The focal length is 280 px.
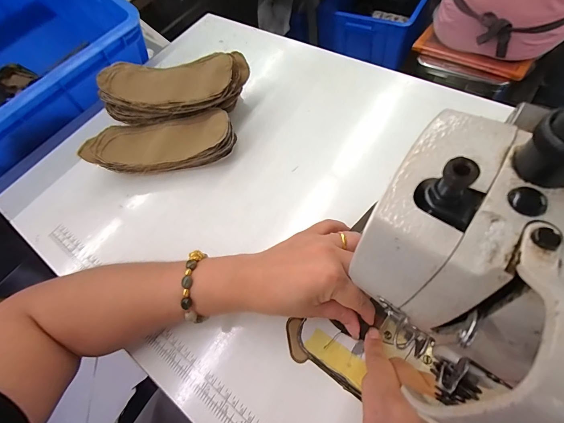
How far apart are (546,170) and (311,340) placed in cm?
24.8

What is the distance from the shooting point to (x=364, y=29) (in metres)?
1.008

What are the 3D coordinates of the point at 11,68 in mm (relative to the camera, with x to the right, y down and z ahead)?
(-541, -285, 556)

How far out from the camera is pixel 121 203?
39.0 cm

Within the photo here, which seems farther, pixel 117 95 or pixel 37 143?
pixel 37 143

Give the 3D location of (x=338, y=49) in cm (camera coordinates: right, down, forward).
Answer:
(22.1, -62.9, 108.3)

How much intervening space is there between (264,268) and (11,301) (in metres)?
0.235

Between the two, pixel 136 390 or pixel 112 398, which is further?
pixel 112 398

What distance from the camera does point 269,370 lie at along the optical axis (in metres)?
0.279

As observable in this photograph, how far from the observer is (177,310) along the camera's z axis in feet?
0.853

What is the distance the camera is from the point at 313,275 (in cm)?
23.8

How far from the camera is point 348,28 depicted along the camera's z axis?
1.026 meters

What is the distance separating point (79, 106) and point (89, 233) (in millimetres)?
256

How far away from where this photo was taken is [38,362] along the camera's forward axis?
9.42 inches

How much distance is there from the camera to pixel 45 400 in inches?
9.35

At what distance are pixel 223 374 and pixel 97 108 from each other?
0.502 metres

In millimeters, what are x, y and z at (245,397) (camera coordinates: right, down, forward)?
(-36, 181, 270)

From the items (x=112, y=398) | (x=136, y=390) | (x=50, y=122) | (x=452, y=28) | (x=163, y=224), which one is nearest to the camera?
(x=163, y=224)

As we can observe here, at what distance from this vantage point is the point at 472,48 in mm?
787

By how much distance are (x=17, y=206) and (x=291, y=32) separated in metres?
1.135

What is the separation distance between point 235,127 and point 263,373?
0.332 meters

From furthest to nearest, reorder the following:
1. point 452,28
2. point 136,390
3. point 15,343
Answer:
point 452,28 > point 136,390 > point 15,343

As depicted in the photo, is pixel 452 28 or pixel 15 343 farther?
pixel 452 28
